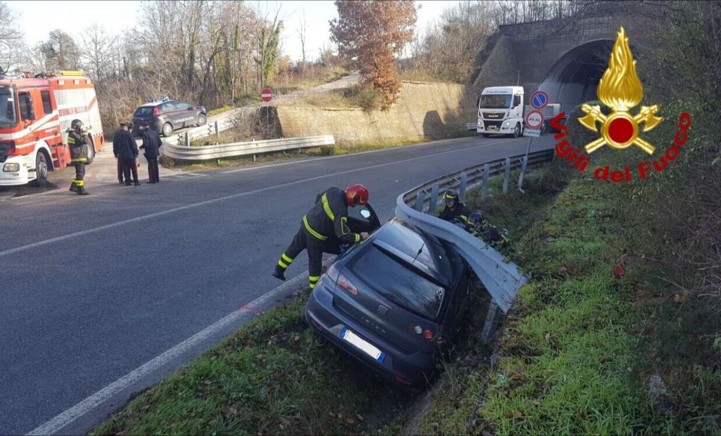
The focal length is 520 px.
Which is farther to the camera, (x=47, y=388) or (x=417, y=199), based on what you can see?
(x=417, y=199)

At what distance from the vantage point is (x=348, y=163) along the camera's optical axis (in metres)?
19.6

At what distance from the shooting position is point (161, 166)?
17812 millimetres

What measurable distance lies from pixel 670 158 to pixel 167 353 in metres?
5.48

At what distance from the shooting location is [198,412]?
3.99m

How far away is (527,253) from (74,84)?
15.6 meters

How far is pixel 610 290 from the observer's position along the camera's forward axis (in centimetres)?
485

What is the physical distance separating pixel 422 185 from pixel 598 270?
4817 millimetres

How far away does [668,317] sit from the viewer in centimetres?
383

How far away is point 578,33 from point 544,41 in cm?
2350

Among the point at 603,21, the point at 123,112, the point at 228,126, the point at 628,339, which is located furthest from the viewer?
the point at 123,112

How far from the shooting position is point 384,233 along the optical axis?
18.9 feet

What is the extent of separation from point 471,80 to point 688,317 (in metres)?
38.6

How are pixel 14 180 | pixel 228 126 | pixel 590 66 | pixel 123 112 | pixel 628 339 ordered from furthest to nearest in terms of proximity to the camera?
pixel 590 66
pixel 123 112
pixel 228 126
pixel 14 180
pixel 628 339

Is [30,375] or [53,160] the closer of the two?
[30,375]

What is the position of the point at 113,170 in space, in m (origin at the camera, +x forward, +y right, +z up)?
(16.31, -7.82, 1.51)

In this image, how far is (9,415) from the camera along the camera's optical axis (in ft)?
13.1

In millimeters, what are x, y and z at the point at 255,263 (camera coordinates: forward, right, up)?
(7680, -1561, -684)

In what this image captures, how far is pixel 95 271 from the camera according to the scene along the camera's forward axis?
7043mm

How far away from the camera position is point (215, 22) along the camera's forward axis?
3344 cm

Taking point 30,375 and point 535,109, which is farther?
point 535,109

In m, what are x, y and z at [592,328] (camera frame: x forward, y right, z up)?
(4.24, 1.90, -0.91)

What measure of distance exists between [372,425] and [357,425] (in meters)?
0.16
